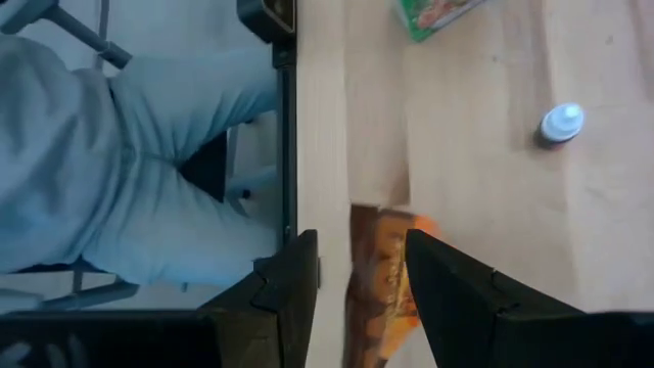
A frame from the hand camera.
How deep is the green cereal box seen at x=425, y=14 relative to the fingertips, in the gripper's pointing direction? 6.0 in
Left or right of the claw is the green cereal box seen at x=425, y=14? Right
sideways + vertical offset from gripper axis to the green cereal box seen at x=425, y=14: Right: 2.2 in and up: 3.4 in
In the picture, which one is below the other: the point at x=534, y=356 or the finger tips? The point at x=534, y=356
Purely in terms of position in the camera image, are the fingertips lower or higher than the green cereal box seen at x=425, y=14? Lower
